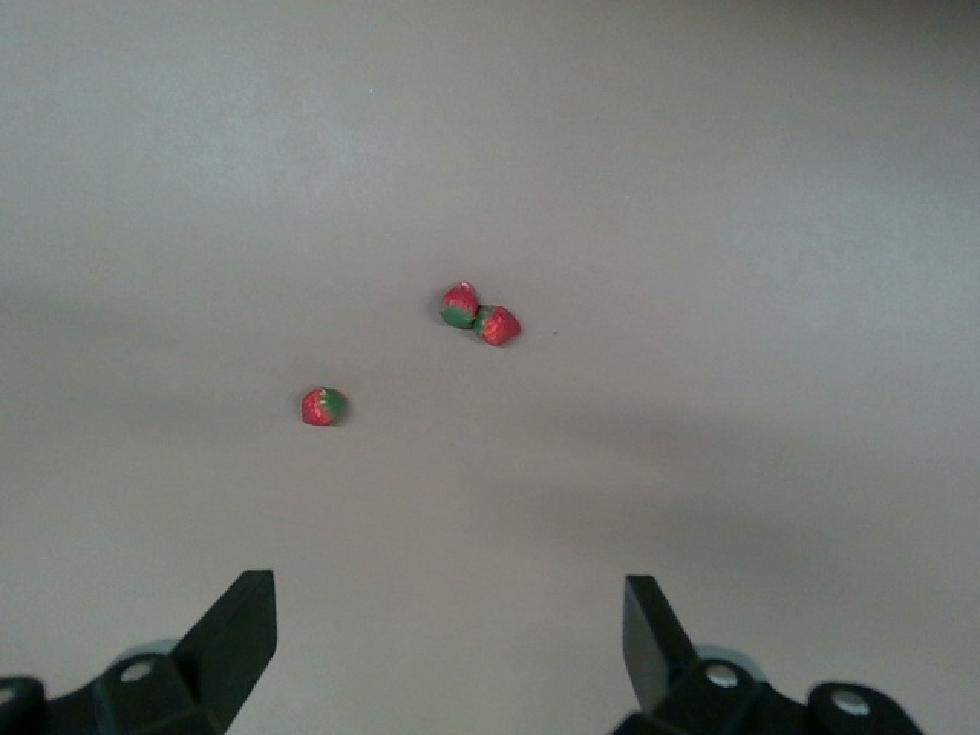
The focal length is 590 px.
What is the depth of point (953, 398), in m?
0.516
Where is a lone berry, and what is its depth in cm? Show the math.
Pixel: (322, 406)
Endpoints: (302, 407), (346, 407)
Span in the image = 346 - 302 = 44 px
True span ≈ 3.6 cm
Depth = focal length × true span / span in the image = 590 × 3.6 / 44 = 48.3 cm
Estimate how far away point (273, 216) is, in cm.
48.6
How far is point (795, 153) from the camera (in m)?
0.476
